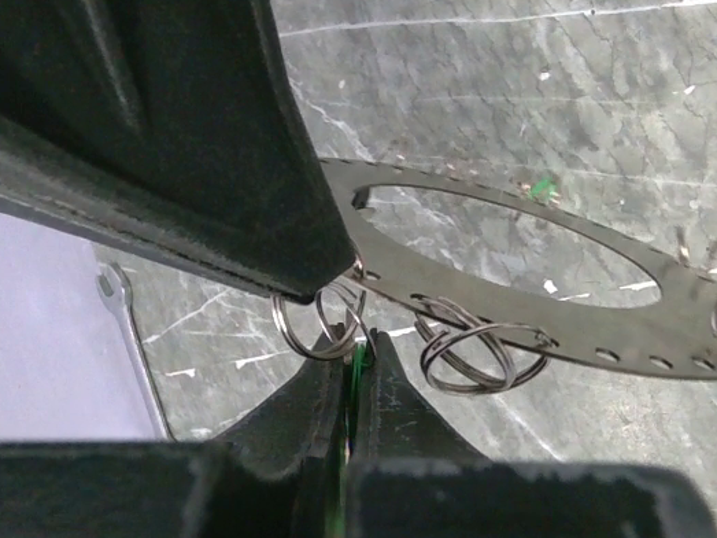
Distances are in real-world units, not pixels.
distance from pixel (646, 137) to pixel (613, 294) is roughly 8 centimetres
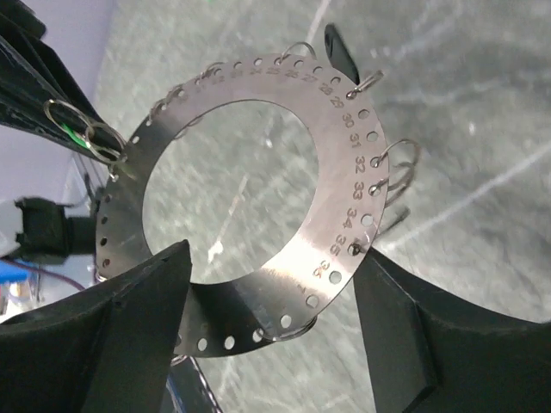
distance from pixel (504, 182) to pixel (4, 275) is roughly 120 centimetres
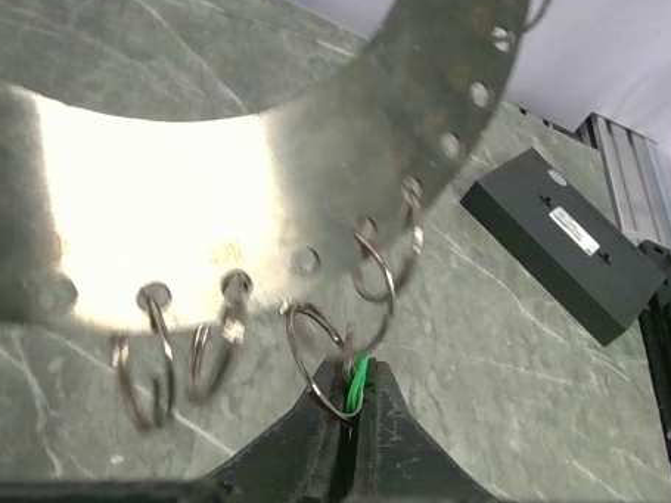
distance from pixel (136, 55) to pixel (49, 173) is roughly 42 centimetres
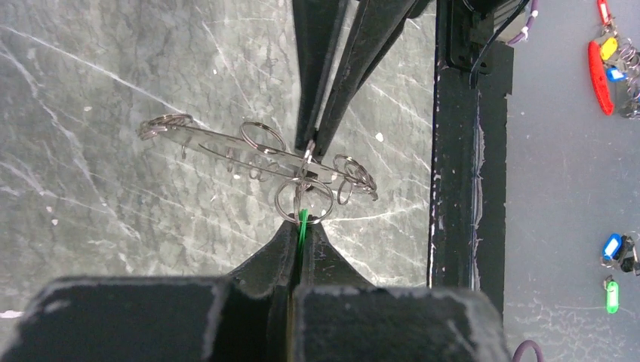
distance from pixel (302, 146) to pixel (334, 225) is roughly 22 centimetres
